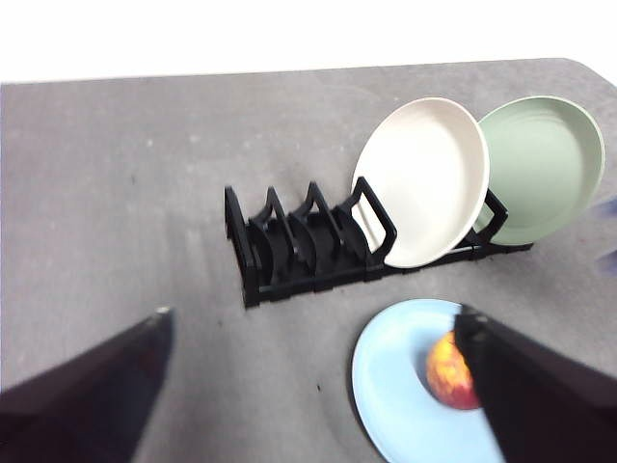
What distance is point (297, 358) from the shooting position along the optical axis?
0.455 m

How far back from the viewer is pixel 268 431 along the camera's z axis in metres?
0.402

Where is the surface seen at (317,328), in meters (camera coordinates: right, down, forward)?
(0.002, 0.107, 0.484)

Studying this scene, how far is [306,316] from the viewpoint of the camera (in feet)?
1.613

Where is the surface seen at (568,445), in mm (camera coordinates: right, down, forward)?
(49, 41, 84)

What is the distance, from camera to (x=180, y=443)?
0.386 meters

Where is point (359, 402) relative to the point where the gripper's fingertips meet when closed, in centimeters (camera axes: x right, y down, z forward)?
(4.1, 13.5, 28.3)

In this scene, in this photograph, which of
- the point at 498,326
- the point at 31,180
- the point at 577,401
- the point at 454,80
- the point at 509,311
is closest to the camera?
the point at 577,401

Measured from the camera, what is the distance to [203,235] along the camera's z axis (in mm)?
552

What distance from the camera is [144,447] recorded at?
380 mm

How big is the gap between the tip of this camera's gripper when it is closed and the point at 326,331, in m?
0.359

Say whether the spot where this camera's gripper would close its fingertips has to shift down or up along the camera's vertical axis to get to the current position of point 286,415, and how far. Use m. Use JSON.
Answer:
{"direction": "down", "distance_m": 0.146}

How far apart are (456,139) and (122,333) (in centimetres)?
45.3

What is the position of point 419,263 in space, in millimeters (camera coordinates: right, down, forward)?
(116, 35, 488)

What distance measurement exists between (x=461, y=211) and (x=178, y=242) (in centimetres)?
33.3

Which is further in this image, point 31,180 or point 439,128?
point 31,180

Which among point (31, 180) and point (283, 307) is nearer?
point (283, 307)

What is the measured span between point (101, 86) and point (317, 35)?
399mm

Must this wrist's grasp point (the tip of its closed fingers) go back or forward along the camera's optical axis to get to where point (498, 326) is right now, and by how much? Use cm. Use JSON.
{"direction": "back", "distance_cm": 1.8}

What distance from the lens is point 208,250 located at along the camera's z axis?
537 millimetres

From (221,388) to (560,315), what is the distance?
0.407 meters

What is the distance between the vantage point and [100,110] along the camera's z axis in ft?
2.300

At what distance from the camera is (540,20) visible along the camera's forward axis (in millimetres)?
968

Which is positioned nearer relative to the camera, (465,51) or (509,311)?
(509,311)

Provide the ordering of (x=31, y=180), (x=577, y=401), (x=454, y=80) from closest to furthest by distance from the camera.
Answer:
(x=577, y=401) < (x=31, y=180) < (x=454, y=80)

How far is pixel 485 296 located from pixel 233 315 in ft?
1.004

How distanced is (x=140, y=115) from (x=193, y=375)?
1.506 feet
